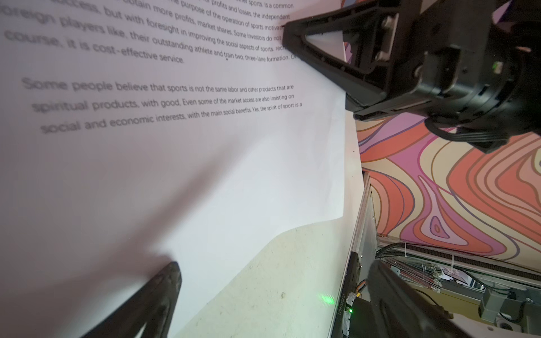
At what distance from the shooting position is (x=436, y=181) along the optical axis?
16.94 inches

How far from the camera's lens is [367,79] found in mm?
135

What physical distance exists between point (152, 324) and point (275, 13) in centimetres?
19.6

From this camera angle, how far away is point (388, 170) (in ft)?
1.566

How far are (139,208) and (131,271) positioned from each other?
2.6cm

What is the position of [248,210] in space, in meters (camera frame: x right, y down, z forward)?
(-0.017, 0.030, 0.137)

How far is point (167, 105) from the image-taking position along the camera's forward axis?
9.0cm

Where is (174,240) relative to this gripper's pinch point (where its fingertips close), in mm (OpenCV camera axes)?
(-49, -15, 2)

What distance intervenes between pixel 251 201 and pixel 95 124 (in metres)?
0.093

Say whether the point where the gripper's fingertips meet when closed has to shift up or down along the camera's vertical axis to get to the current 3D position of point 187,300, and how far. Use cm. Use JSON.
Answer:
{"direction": "down", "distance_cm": 1.8}

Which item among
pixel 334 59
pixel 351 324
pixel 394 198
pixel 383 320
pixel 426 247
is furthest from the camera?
pixel 426 247

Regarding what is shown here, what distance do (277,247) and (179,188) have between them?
10.6cm

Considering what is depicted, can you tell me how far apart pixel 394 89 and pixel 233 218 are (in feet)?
0.454

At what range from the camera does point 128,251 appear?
8.1 centimetres

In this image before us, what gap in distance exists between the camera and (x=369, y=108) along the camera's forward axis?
0.156 metres

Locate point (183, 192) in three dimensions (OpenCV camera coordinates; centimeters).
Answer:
(-4.6, 1.3, 9.9)

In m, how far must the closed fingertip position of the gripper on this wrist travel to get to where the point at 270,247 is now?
0.069

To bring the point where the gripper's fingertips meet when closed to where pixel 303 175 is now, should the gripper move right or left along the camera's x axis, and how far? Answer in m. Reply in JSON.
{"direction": "right", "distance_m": 0.033}

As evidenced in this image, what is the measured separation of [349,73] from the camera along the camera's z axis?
13.8 centimetres

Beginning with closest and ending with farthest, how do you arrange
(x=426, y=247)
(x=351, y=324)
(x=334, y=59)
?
(x=334, y=59) → (x=351, y=324) → (x=426, y=247)

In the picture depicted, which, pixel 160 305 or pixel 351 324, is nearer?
pixel 160 305

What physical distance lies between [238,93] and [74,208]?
0.311ft

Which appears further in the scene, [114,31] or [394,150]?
[394,150]

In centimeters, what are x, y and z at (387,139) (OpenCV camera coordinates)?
(26.0, -5.7, 42.6)

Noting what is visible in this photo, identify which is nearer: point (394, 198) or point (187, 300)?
point (187, 300)

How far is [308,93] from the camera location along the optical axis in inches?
6.97

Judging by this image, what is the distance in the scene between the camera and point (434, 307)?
0.066 m
